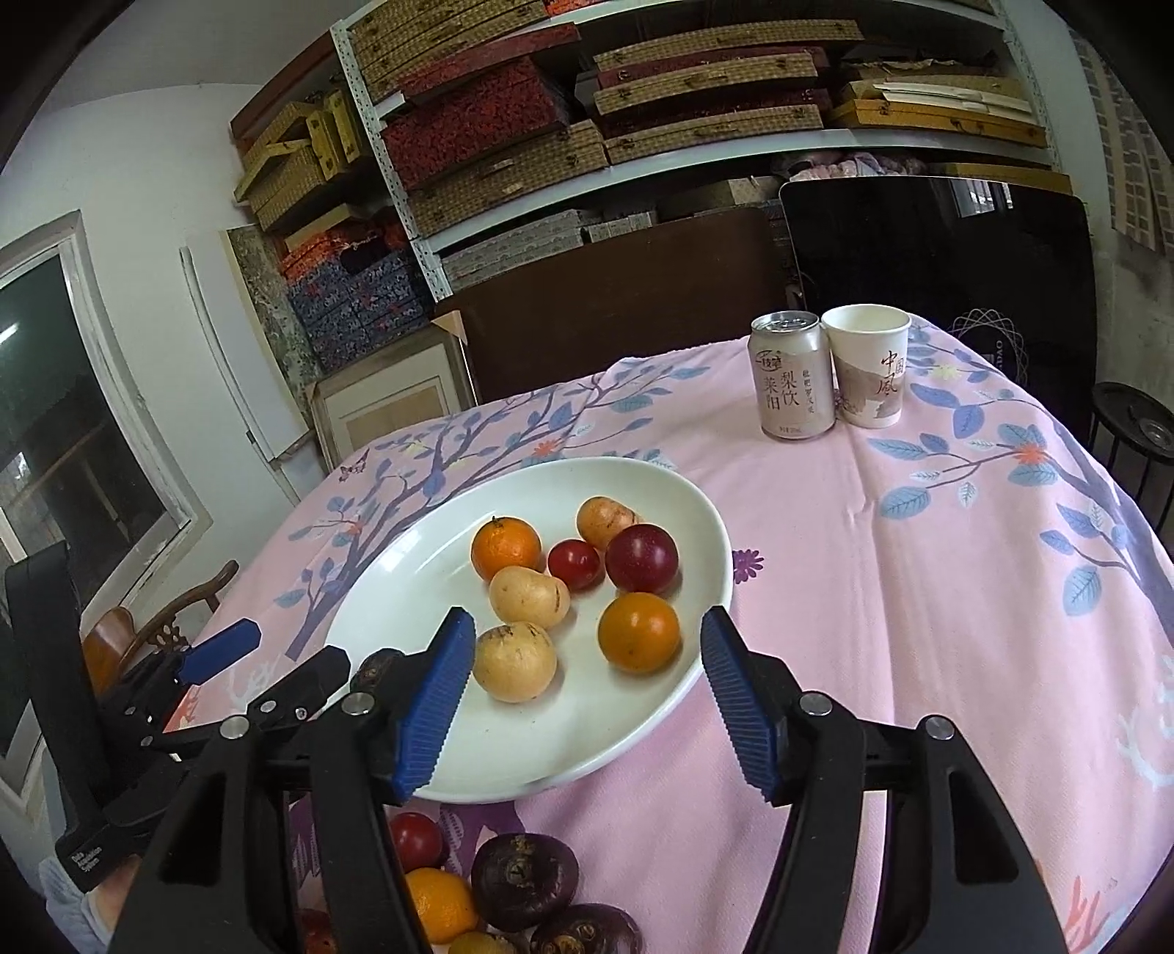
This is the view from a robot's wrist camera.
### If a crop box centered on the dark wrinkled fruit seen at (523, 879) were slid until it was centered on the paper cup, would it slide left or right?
right

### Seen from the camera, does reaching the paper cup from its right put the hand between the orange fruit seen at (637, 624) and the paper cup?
no

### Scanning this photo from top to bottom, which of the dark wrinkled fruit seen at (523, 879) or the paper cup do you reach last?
the dark wrinkled fruit

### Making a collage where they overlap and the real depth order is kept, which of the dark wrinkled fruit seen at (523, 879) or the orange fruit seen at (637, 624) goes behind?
the orange fruit

